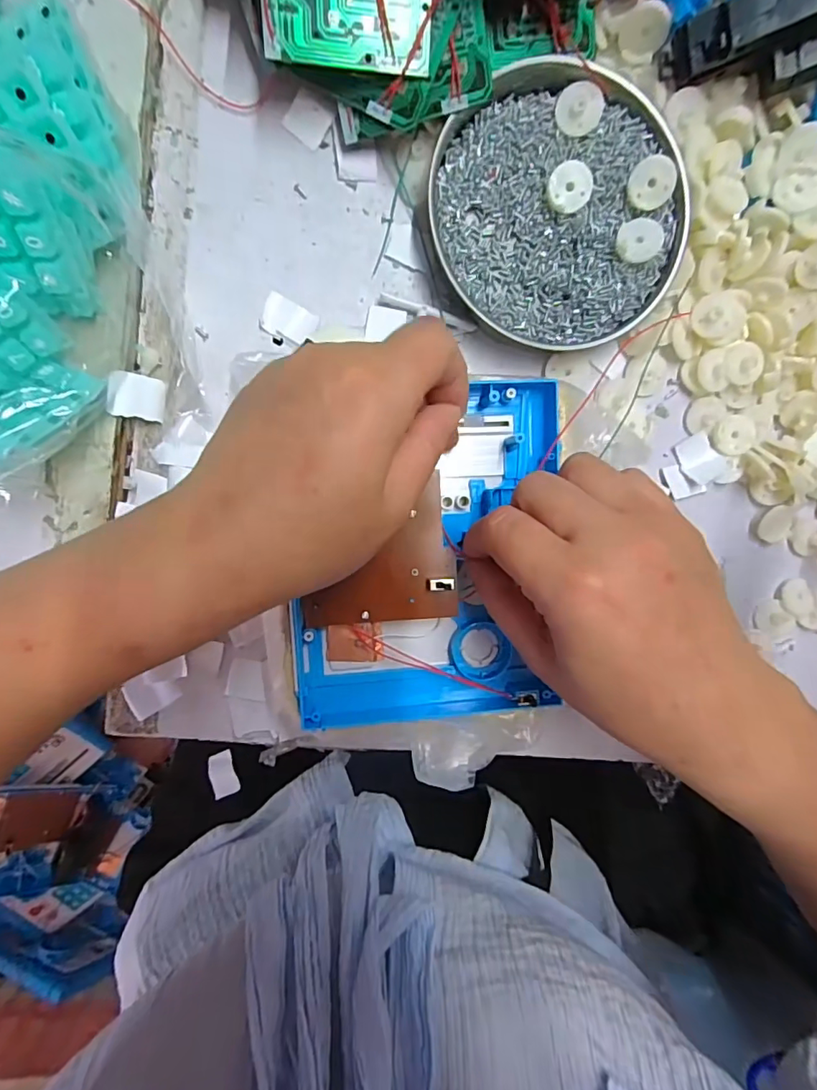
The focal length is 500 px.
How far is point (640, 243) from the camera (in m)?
0.26
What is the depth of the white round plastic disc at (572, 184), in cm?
26.2
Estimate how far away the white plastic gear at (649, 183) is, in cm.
25.9
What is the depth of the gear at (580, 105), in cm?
25.6
